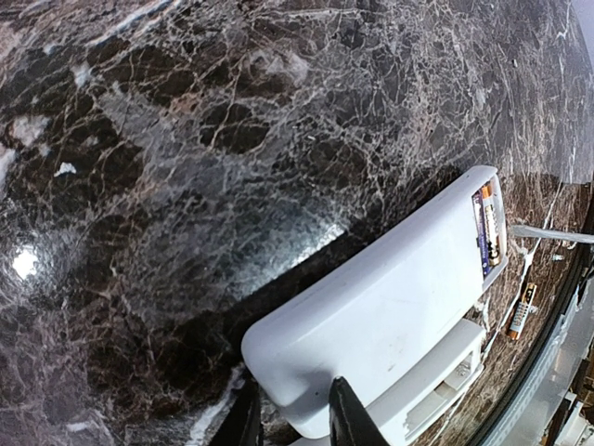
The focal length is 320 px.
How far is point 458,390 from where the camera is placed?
5.33 inches

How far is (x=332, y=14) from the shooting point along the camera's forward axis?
9.5 centimetres

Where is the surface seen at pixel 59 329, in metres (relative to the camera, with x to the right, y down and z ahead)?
(-0.065, 0.030, 0.071)

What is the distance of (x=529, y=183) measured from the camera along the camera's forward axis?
6.92 inches

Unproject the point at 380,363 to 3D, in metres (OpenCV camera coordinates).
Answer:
(0.032, 0.049, 0.101)

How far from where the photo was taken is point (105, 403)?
0.256 feet

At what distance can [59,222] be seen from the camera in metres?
0.069

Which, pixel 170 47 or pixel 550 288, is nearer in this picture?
pixel 170 47

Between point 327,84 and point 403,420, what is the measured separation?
0.135 m

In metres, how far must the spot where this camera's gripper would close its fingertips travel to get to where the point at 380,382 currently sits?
0.033

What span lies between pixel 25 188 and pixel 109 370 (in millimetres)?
57

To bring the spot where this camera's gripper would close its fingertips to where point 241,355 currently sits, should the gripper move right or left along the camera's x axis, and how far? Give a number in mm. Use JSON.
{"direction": "left", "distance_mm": 18}

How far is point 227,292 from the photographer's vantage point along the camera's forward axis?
92 mm

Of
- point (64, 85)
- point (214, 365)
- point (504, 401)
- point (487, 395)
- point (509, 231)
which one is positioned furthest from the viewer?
point (504, 401)

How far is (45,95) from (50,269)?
4.6cm

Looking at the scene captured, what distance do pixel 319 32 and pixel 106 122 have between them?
0.239ft

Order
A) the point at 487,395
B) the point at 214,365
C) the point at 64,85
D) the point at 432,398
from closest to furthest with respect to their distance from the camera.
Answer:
1. the point at 64,85
2. the point at 214,365
3. the point at 432,398
4. the point at 487,395

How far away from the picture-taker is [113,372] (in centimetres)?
7.9

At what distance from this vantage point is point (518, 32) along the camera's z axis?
15.9 cm

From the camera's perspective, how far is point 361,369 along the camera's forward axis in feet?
0.319

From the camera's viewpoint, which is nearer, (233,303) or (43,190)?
(43,190)

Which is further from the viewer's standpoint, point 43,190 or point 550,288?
point 550,288

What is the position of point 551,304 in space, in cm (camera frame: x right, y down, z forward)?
(27.1, 8.3, 24.4)

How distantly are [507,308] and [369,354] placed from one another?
15.3 cm

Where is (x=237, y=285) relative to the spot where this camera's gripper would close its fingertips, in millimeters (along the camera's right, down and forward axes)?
(-18, -36, 1)

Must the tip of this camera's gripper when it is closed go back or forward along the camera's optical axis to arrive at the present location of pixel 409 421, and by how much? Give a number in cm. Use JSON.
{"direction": "forward", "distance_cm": 2.9}

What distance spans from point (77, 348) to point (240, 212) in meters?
0.064
